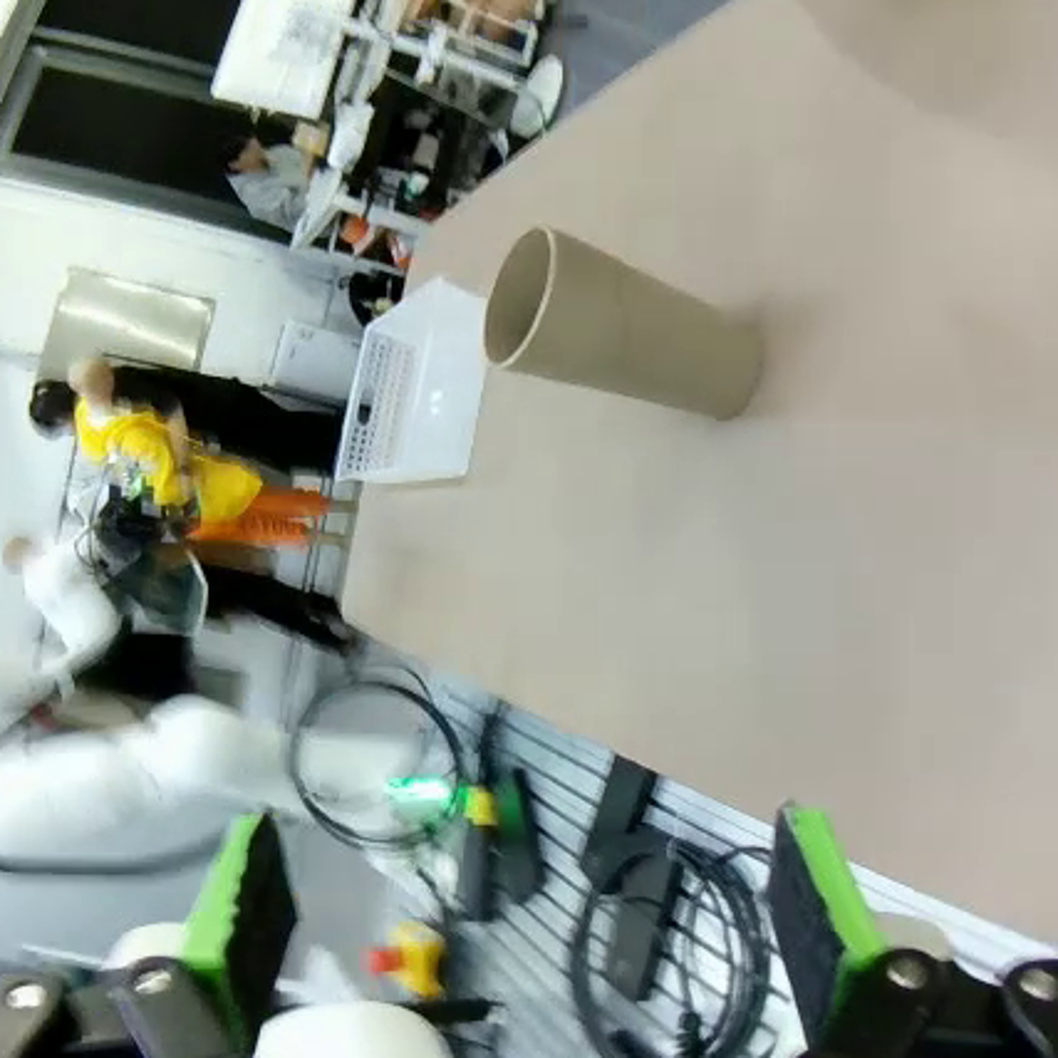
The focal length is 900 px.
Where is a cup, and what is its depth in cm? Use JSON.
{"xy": [615, 340], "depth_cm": 48.3}
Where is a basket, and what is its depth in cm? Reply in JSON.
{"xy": [415, 387], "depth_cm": 111.3}
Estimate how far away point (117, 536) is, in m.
1.206
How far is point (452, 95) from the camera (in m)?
3.227
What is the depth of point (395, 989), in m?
1.048
